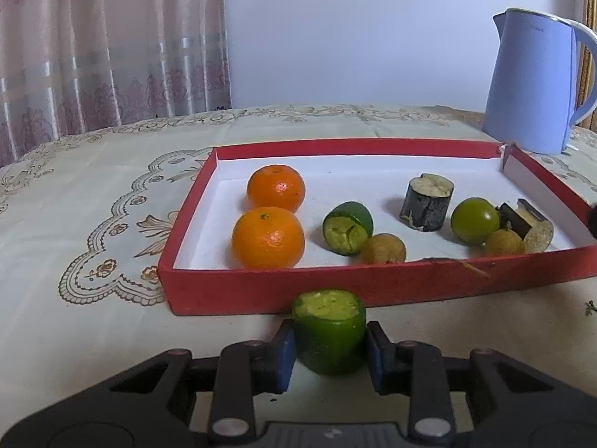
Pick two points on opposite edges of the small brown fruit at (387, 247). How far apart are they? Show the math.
Actual span ≈ 2.5 cm
Edges: (362, 249), (405, 247)
Span in pixels = √((405 - 362)² + (249 - 247)²) = 43 px
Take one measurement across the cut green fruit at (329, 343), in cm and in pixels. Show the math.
Actual span ≈ 3.8 cm
Edges: (329, 289), (329, 374)
Span in pixels = 374 - 289 = 85 px
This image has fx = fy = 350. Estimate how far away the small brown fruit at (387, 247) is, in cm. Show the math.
Depth = focal length × actual span / span in pixels = 350 × 2.5 / 43 = 20.3 cm
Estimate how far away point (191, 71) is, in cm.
107.7
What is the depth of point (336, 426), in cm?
6.2
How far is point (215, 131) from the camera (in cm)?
46.8
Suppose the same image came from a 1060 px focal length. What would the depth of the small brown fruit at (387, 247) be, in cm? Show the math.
Depth = focal length × actual span / span in pixels = 1060 × 2.5 / 43 = 61.6 cm
